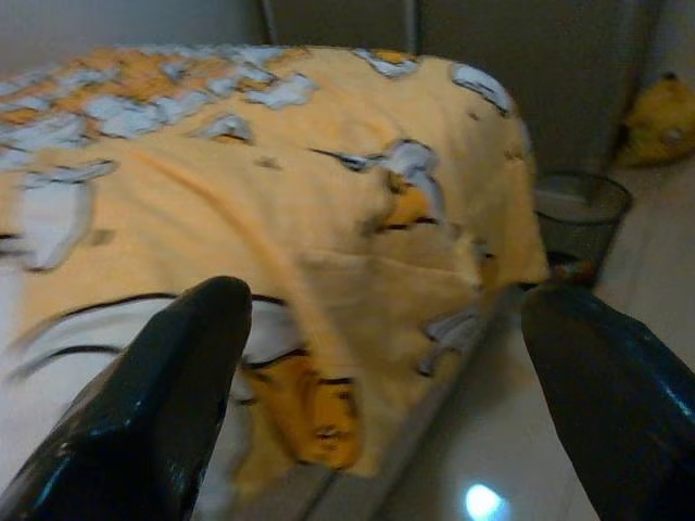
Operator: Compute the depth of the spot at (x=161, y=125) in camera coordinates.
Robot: I'd say 557 millimeters.
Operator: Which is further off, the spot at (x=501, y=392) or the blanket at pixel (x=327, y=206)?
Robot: The spot at (x=501, y=392), by depth.
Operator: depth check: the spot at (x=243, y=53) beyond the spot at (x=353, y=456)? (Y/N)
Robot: Y.
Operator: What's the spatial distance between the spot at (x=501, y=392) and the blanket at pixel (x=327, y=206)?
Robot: They're about 662 millimeters apart.
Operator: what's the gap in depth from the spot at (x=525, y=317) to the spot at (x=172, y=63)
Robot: My estimate is 724 millimeters.
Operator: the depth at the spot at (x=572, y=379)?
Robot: It's 81 millimeters away.
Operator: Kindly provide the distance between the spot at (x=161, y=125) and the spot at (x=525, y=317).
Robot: That's roughly 565 millimeters.
